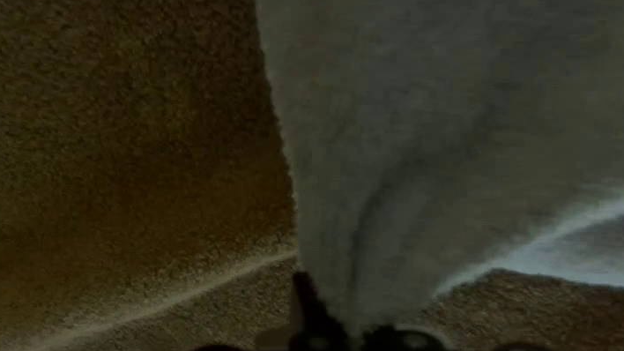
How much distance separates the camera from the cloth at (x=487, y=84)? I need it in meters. Approximately 0.169 meters.
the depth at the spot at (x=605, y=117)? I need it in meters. Approximately 0.166 meters.
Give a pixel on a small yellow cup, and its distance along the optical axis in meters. No small yellow cup in view, so I can't say.
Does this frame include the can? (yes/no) No.
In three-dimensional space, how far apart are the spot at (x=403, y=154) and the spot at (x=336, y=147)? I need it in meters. Approximately 0.017 meters.
